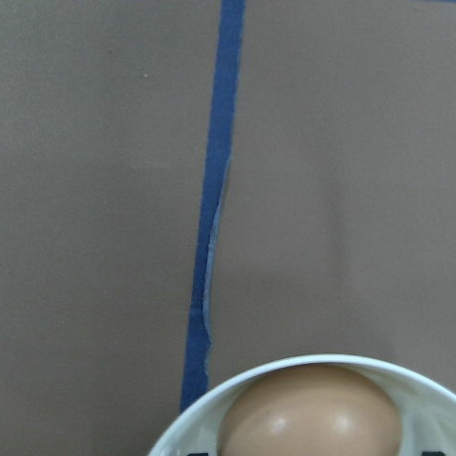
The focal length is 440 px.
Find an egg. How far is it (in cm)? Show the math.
Location: (312, 408)
Endpoints: (229, 409), (397, 409)
Apparent size = 397 − 229 = 168 px
Real size ≈ 5.7 cm
Distance = focal length × real size ÷ apparent size = 440 × 5.7 ÷ 168 = 14.9 cm
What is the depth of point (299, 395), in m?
0.142
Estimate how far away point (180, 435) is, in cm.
15.8
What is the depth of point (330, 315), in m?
0.174
